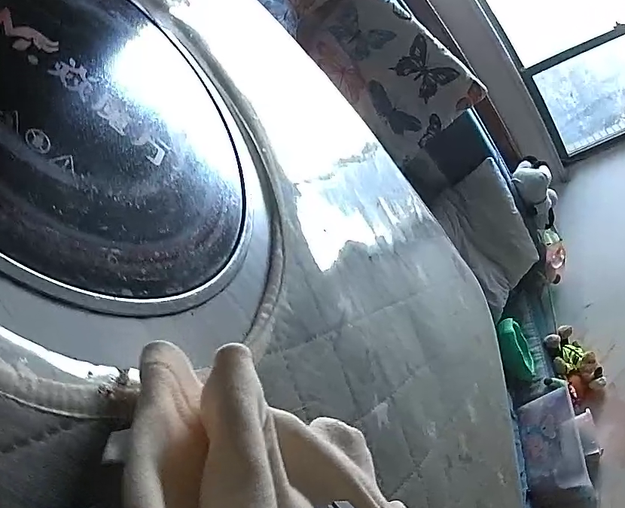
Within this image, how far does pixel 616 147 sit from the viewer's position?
3.06 metres

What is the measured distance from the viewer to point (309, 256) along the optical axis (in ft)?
1.15

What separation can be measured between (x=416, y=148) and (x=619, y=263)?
1359mm

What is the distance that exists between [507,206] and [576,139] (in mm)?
1259

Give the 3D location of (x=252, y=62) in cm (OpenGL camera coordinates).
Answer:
(-4.3, 15.9, -43.7)

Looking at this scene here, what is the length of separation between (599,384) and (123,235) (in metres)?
2.47

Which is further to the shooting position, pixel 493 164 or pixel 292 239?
pixel 493 164

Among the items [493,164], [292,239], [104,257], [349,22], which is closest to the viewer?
[104,257]

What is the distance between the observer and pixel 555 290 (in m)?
2.75

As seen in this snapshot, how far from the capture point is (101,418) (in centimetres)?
16.7

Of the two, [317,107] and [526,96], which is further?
[526,96]

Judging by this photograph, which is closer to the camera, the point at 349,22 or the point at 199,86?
the point at 199,86

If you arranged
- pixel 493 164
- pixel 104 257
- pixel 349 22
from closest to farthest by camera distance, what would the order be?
pixel 104 257 < pixel 349 22 < pixel 493 164

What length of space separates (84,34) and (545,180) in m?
2.46

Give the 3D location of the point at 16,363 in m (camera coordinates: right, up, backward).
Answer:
(-0.090, -0.031, -0.150)

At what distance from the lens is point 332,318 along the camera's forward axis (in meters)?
0.34

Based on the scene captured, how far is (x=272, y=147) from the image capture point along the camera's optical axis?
0.39 m

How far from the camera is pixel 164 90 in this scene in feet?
1.00

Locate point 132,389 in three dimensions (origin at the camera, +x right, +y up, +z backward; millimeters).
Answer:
(-62, -46, -182)

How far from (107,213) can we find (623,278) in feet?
9.33

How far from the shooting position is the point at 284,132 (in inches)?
16.48

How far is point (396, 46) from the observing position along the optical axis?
182.8cm

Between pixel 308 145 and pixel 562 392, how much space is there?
2.01m
